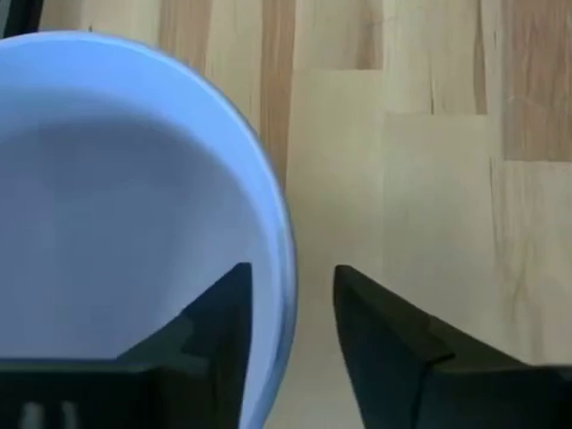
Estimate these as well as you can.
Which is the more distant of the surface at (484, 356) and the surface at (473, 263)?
the surface at (473, 263)
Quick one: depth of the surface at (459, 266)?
16.0cm
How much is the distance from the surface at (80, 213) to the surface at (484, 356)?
14.8cm
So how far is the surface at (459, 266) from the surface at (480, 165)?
4.4cm
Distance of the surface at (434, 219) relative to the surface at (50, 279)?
15.8cm
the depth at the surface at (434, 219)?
16.4cm
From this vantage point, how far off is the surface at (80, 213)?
15.2cm
